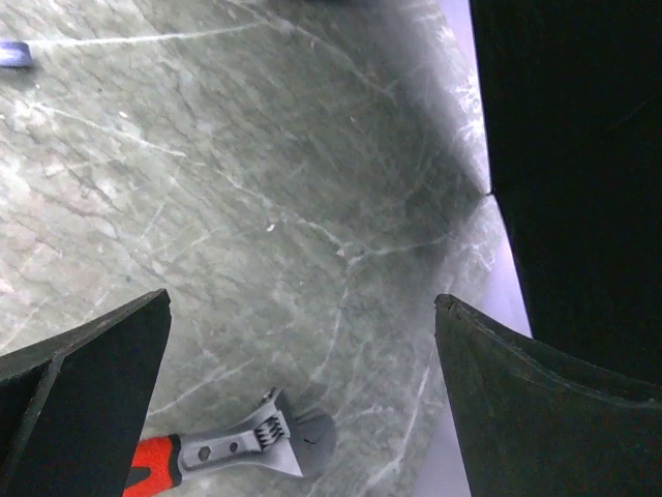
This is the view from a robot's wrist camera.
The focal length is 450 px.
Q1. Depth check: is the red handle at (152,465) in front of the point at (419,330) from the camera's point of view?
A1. Yes

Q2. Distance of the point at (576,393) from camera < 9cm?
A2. Yes

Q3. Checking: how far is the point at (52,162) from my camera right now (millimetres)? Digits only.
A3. 251

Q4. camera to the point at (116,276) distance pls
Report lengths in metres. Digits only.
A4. 0.27

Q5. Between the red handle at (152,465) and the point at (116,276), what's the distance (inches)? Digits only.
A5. 4

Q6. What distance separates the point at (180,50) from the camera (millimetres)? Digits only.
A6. 319

